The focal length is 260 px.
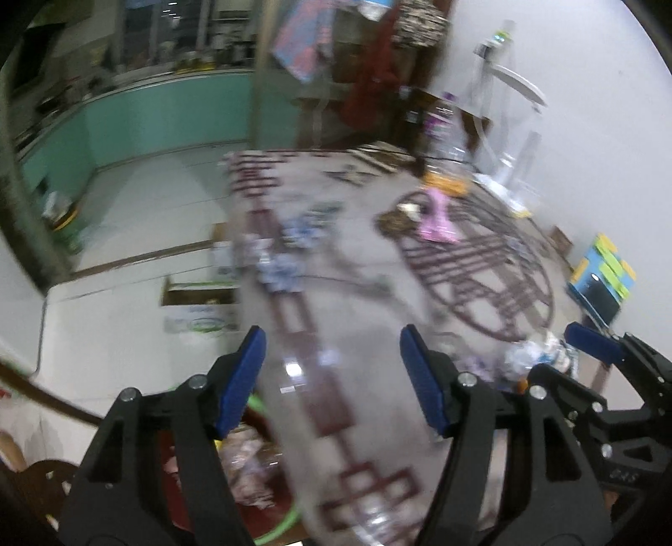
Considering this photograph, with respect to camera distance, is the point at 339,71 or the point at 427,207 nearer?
the point at 427,207

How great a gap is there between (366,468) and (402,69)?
138.1 centimetres

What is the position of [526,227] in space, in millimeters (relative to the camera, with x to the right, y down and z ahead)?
(597, -113, 640)

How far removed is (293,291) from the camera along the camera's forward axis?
33.0cm

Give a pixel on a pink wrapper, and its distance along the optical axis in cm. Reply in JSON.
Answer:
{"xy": [437, 219], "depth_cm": 45.9}

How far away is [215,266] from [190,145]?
1.662m

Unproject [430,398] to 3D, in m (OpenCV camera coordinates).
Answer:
(0.033, 0.047, 0.076)

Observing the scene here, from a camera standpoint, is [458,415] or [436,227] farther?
[436,227]

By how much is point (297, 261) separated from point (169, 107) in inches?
90.70

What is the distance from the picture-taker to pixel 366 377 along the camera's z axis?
27.0 centimetres

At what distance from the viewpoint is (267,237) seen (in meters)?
0.385

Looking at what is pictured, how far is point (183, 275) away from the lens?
3.713 ft

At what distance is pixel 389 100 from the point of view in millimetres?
1056

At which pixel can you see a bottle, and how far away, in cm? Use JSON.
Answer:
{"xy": [441, 122], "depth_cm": 52.4}

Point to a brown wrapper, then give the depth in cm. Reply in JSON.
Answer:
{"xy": [395, 219], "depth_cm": 44.1}

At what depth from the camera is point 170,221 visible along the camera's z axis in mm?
1356

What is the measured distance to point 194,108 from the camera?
173.4 centimetres

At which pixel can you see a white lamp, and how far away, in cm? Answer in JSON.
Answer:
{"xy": [517, 84], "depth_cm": 36.2}

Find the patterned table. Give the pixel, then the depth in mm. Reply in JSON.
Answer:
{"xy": [357, 294], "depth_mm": 347}

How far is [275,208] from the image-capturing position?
435 millimetres

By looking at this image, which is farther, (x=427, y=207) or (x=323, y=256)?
(x=427, y=207)

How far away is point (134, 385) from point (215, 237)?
30.54 inches
